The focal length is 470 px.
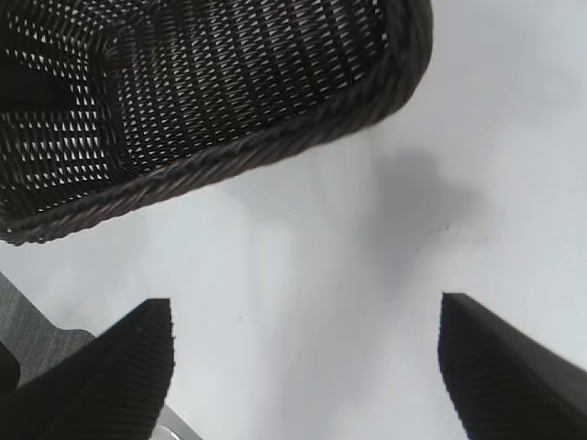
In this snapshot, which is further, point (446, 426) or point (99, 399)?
point (446, 426)

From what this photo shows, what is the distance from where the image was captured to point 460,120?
1.026 ft

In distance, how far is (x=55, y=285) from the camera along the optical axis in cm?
50.1

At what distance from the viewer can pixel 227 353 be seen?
382mm

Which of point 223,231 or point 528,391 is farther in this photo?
point 223,231

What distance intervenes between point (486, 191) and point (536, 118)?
0.173ft

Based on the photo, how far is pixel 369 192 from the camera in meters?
0.34

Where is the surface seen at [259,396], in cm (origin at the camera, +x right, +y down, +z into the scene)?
(-2.9, 14.5, 36.6)

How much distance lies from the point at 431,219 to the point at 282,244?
116 millimetres

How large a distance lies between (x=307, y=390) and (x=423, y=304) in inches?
4.19

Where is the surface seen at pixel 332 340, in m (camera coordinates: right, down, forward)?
(0.026, 0.094, 0.339)

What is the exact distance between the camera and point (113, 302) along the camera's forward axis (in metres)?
0.46

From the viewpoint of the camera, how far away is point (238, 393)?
37.6 cm

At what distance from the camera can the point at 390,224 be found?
33.0 centimetres

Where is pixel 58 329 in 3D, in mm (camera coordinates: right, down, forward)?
(-255, 128, 507)

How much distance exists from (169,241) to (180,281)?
3.8 cm

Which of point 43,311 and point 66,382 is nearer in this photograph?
point 66,382

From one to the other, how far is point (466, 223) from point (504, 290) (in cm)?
4.7

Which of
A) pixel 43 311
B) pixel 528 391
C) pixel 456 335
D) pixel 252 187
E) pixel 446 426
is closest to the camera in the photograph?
pixel 528 391

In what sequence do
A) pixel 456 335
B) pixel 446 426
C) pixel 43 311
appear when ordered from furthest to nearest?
pixel 43 311 → pixel 446 426 → pixel 456 335

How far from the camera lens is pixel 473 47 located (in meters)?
0.32

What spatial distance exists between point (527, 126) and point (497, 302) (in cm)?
11.2

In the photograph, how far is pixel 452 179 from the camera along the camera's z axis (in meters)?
0.31
